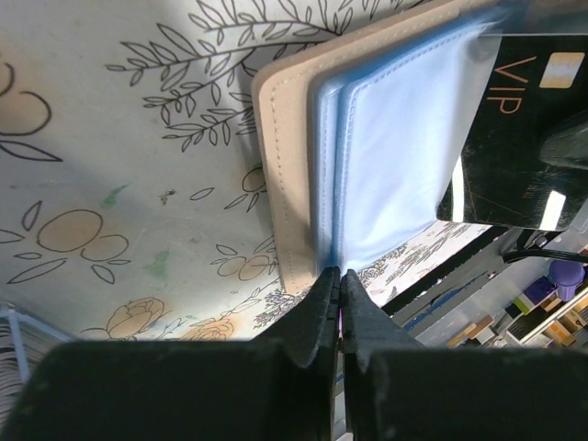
If the gripper moves 1cm in the direction it points, is it still short of the black VIP card, or not? Format: JSON
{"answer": true}

how far left-right is the black VIP card relative to the hand
Give it in cm. Format: JSON Use signs: + is right.
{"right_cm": 6.3}

